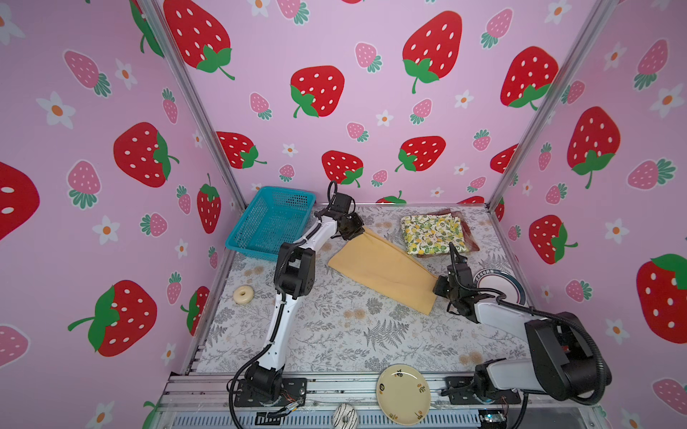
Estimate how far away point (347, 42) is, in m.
0.785
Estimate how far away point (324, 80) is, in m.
0.858
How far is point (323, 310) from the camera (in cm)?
91.5
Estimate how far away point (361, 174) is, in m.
1.152
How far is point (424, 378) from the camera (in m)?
0.777
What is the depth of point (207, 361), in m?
0.813
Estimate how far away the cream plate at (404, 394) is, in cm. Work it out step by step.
True size ≈ 15.7 cm
Edge pixels: (376, 394), (431, 394)
Size in pixels = 431 - 376 = 55 px
Focal length ≈ 260 px
Distance from the camera = focal length * true size / size in pixels = 260 * 15.7 / 55 = 74.2 cm
